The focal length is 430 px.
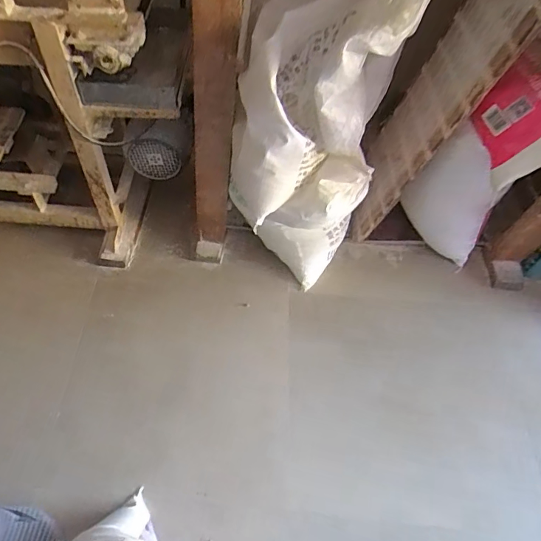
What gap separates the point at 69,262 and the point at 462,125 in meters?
1.113

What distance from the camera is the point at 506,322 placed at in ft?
4.243

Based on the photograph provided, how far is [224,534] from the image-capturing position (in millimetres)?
953

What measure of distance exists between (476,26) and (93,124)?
891 millimetres

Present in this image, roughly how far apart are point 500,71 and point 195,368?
0.987 m

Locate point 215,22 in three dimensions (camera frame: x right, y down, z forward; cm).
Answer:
(-11.0, -47.6, 83.4)

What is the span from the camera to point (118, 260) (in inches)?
50.70

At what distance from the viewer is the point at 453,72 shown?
1075mm

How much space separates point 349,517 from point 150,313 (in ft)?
2.375

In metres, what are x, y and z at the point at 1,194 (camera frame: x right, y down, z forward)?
(-0.815, -0.230, 1.217)

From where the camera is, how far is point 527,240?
1.282 meters

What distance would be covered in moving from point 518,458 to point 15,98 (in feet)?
6.082

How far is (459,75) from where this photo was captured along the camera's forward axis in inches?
41.31

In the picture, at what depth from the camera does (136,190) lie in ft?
4.516

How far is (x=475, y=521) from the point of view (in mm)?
1014

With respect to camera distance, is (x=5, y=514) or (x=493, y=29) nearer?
(x=5, y=514)

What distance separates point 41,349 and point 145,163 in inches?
24.01

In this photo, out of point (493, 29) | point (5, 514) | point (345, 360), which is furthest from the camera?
point (345, 360)

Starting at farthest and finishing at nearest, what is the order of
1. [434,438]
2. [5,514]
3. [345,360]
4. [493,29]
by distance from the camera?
1. [345,360]
2. [434,438]
3. [493,29]
4. [5,514]

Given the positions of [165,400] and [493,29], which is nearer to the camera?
[493,29]

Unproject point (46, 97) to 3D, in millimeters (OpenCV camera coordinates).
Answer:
(-787, -604, 1435)

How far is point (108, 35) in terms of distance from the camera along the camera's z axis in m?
0.853

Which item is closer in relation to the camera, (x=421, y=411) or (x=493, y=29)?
(x=493, y=29)
